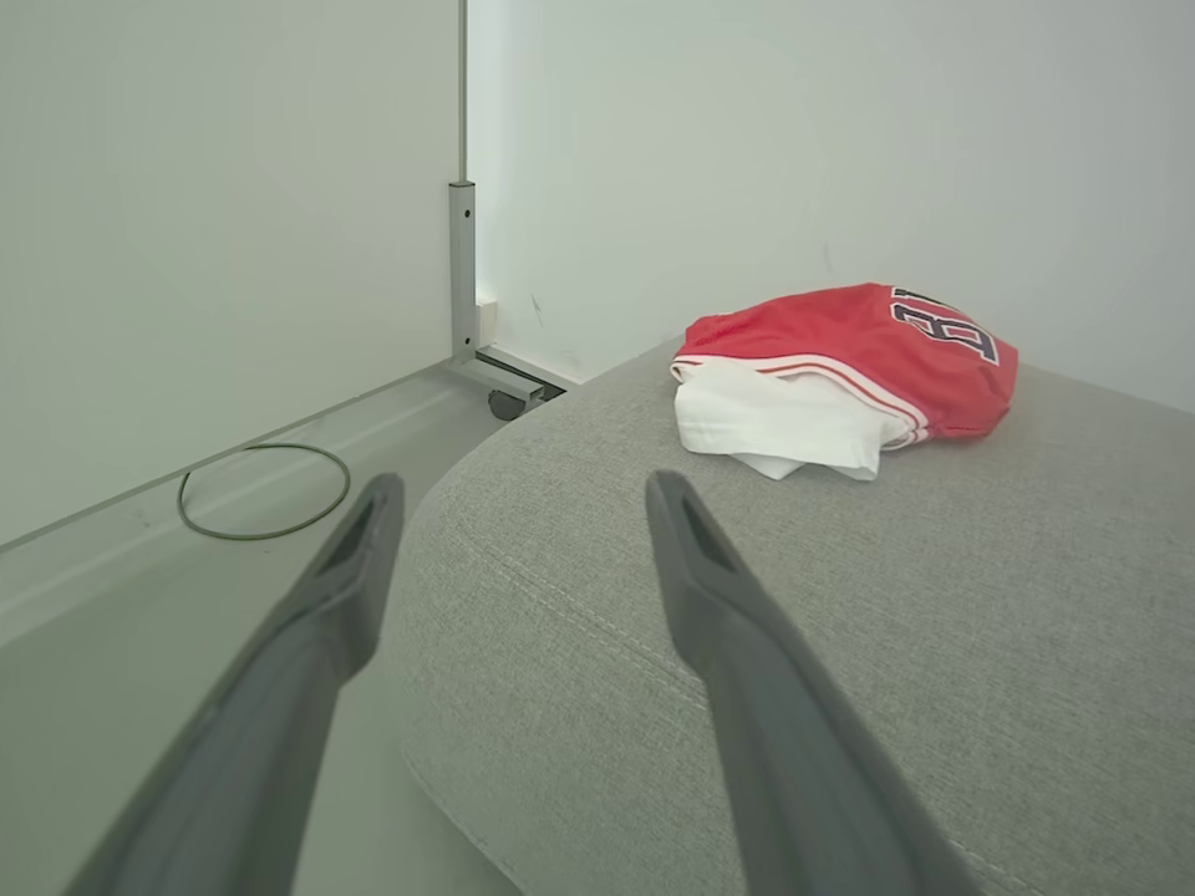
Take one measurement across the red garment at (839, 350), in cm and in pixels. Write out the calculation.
Physical span ≈ 17.6 cm
Edges: (727, 315), (1008, 404)
Apparent span = √((1008 − 727)² + (404 − 315)²) = 295 px
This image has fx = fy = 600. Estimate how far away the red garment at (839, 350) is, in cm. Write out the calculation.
Distance from the camera = focal length × physical span ÷ apparent span = 600 × 17.6 ÷ 295 = 35.8 cm
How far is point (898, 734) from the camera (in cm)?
22.8
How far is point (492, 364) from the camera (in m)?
1.110
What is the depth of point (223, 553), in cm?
77.9
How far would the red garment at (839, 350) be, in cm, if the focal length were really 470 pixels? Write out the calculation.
Distance from the camera = focal length × physical span ÷ apparent span = 470 × 17.6 ÷ 295 = 28.0 cm
